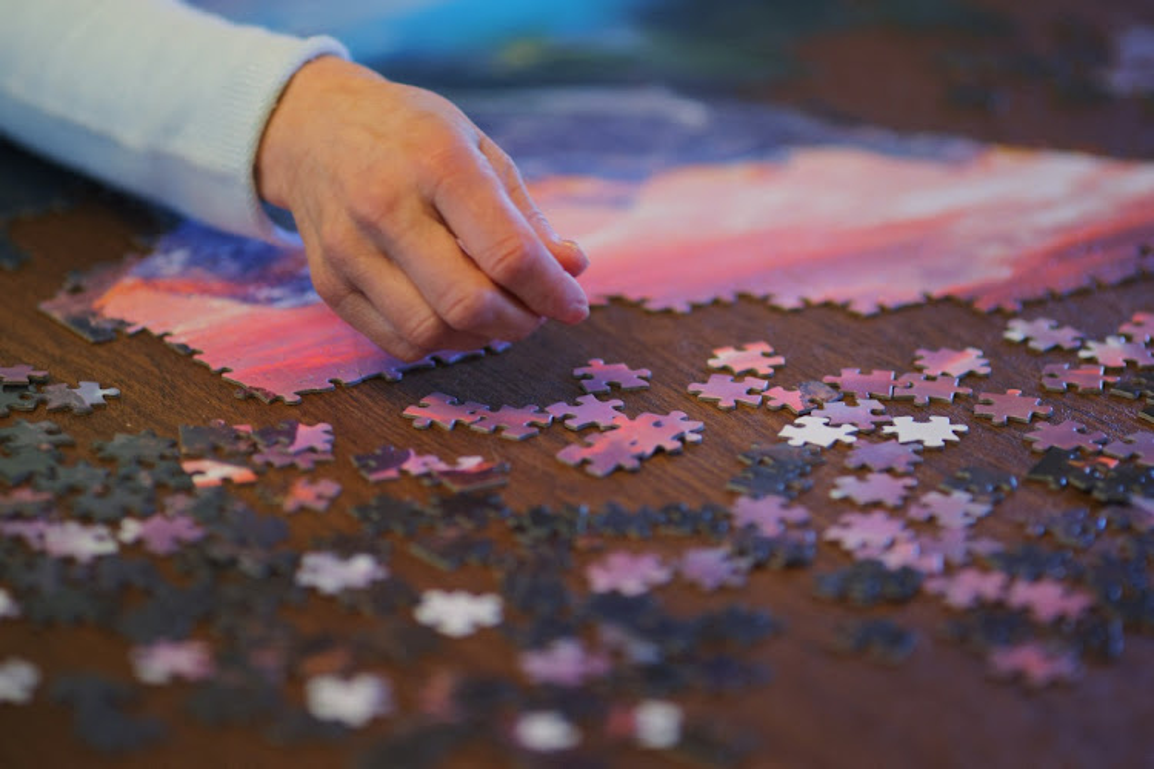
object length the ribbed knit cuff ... 8.8 centimeters.
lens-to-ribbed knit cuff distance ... 75.6 centimeters.
